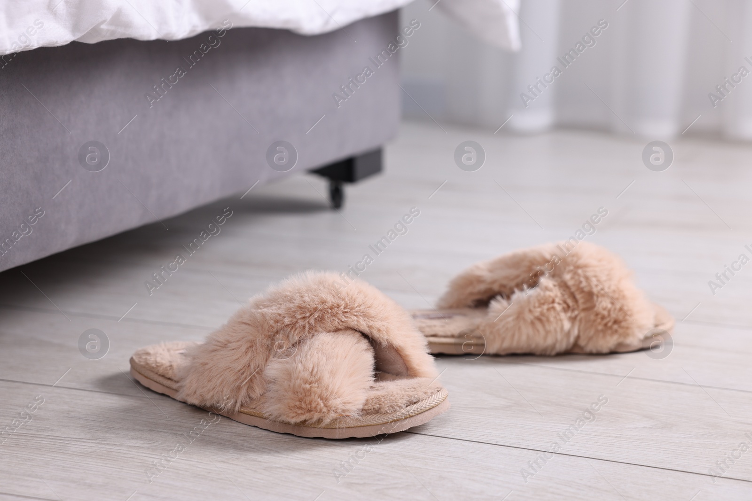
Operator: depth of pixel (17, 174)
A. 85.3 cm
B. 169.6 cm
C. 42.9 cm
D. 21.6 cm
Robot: A
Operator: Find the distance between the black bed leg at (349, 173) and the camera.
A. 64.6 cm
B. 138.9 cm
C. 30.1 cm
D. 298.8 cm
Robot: B
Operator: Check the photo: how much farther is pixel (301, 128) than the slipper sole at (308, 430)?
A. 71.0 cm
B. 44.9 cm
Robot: B
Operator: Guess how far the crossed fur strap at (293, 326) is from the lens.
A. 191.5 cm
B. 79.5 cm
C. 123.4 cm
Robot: B
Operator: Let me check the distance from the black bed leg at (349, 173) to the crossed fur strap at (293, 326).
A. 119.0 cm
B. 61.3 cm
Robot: B
